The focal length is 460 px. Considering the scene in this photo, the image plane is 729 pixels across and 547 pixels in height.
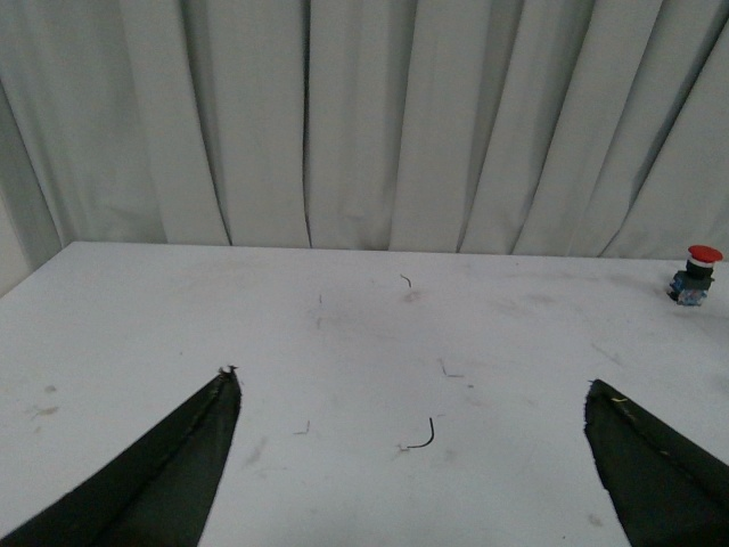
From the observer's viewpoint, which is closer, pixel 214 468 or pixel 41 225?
pixel 214 468

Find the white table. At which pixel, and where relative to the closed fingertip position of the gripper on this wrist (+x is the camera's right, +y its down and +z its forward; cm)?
[501, 343], offset (14.9, 5.2, 42.5)

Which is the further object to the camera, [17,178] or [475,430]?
[17,178]

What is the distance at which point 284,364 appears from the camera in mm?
483

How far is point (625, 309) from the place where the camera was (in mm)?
596

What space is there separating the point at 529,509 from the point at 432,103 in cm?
44.7

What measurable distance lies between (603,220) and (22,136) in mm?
810

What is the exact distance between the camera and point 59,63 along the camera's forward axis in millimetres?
537

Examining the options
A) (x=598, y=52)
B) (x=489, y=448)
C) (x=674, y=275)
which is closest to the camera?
(x=489, y=448)

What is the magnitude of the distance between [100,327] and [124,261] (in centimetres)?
15.5

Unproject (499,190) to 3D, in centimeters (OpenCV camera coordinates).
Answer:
(18.8, -12.5, 63.6)

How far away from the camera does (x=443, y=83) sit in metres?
0.541

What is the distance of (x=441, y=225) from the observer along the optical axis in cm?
67.0

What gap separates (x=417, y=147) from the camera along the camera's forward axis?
1.935 feet

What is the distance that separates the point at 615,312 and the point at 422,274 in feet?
0.847

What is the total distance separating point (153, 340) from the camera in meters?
0.510

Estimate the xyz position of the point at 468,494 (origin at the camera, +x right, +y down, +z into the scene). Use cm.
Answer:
(8.2, 17.1, 36.0)

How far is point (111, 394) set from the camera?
1.432 ft
